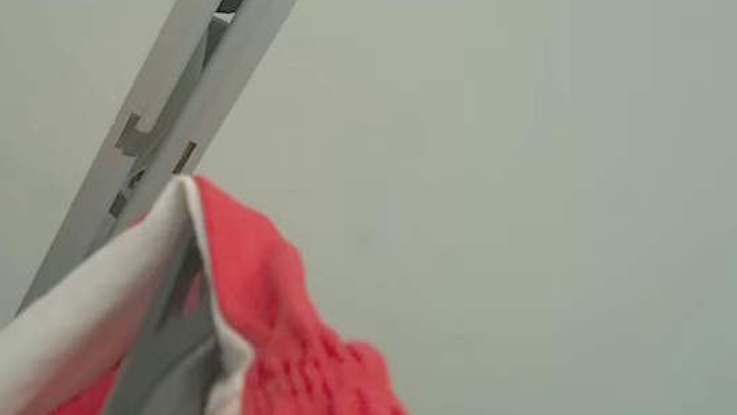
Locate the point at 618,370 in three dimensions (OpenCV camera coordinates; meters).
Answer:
(0.278, 0.186, 0.865)

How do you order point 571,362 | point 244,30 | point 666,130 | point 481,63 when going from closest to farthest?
point 244,30
point 481,63
point 666,130
point 571,362

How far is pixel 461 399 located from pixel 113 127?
1.651 feet

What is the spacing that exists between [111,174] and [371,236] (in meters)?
0.255

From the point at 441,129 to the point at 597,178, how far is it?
0.176 m

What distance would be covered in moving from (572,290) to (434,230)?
7.35 inches

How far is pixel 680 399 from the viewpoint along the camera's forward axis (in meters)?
0.929

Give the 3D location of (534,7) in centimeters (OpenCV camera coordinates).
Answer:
(13.3, -16.7, 59.5)

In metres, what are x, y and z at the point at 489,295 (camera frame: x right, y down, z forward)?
(0.118, 0.089, 0.744)

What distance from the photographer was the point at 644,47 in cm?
65.0

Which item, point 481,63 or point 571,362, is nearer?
point 481,63

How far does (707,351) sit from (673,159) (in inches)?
11.40

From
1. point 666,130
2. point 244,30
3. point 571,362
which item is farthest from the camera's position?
point 571,362

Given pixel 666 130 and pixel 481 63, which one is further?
pixel 666 130

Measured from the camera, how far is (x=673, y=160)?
2.397 feet

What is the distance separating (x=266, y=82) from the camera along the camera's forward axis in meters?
0.552

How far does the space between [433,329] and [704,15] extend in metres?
0.380

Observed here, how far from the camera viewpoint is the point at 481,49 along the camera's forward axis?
600 mm

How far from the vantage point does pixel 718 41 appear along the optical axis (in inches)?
26.45

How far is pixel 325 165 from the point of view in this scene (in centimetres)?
61.0

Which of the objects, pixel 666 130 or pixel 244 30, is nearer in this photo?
pixel 244 30

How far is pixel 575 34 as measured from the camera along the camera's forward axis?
2.036ft

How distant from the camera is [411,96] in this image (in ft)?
1.971
